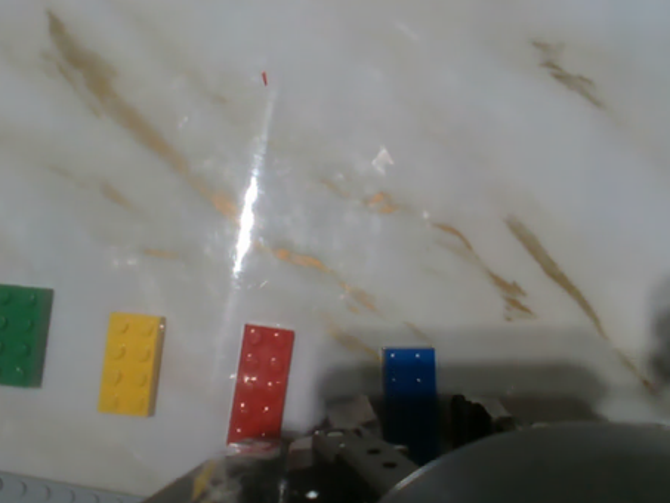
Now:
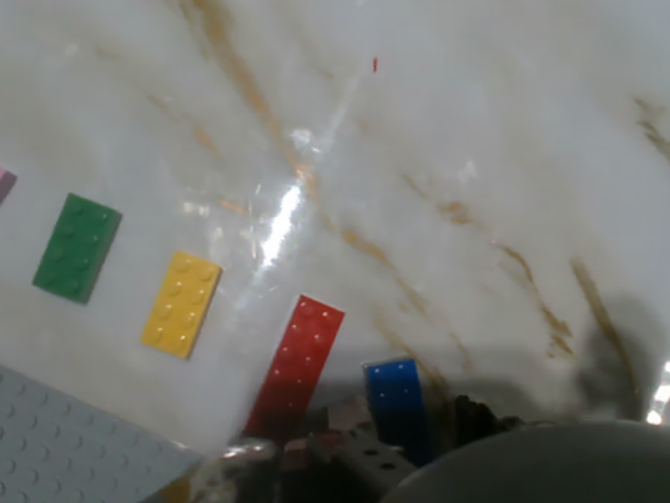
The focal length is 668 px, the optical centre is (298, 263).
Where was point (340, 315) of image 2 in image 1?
[291, 334]
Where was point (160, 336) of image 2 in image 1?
[117, 401]
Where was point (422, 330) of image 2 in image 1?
[376, 327]
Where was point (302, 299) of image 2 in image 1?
[248, 328]
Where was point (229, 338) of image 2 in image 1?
[188, 383]
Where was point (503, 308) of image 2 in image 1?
[451, 284]
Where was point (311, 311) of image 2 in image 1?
[259, 337]
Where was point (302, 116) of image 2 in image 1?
[207, 146]
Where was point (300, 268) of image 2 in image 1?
[241, 297]
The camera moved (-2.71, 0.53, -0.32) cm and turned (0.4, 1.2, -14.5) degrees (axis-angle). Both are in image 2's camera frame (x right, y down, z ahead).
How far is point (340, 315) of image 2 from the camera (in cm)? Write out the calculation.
In image 1: (291, 334)
Lens distortion: small
With the camera's turn undone = (291, 334) rotated by (-0.4, -1.2, 14.5) degrees = (259, 333)
Shift in x = 259 - 340 = -81 px
Pixels from centre = 259 - 298 = -39 px
Depth = (focal length * move right - pixels from centre * move ahead) / shift = (668 * (-2.71) - (-39) * (-0.32)) / (-81) = (-1810.28 - 12.48) / (-81) = -1822.76 / (-81) = 22.5 cm
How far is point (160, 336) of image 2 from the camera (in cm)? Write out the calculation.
In image 1: (117, 401)
Lens distortion: small
With the camera's turn undone = (117, 401) rotated by (-0.4, -1.2, 14.5) degrees = (72, 355)
Shift in x = 72 - 160 = -88 px
Pixels from centre = 72 - 298 = -226 px
Depth = (focal length * move right - pixels from centre * move ahead) / shift = (668 * (-2.71) - (-226) * (-0.32)) / (-88) = (-1810.28 - 72.32) / (-88) = -1882.6 / (-88) = 21.4 cm
